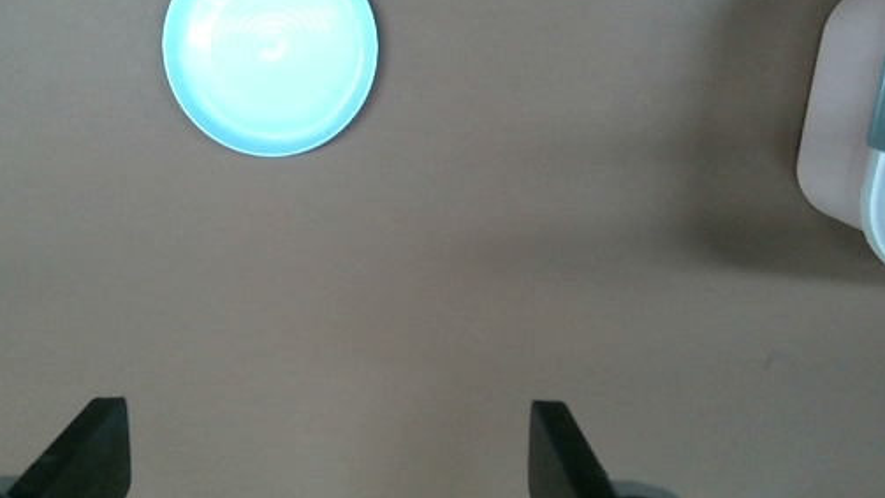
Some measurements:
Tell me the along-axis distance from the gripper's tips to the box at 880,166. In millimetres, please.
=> About 280 millimetres, forward only.
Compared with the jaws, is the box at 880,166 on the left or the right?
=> I'd say right.
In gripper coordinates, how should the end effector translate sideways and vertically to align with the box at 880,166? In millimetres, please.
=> You'd move 340 millimetres right and 48 millimetres up.
